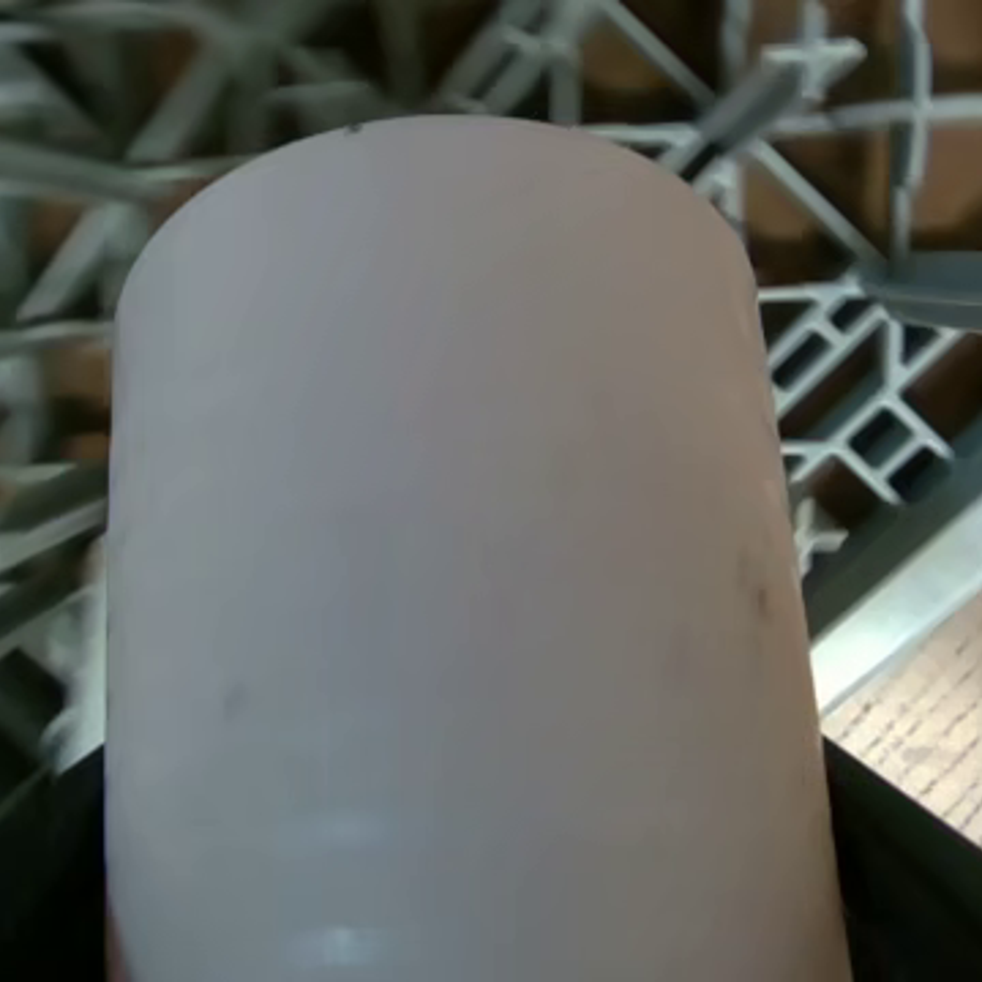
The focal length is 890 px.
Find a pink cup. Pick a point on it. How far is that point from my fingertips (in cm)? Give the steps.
Where the fingertips would meet: at (442, 812), depth ≈ 9.5 cm
Pink cup: at (454, 546), depth ≈ 6.6 cm
Ahead = object depth − fingertip depth = 6.6 − 9.5 = -2.9 cm
Right of the fingertips ≈ 0.1 cm
Down from the fingertips ≈ -3.0 cm
Distance = √(ahead² + right² + down²) = √((-2.9)² + 0.1² + (-3.0)²) = 4.2 cm
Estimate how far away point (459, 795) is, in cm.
6.1
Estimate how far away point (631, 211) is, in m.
0.08
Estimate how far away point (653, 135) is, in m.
0.20
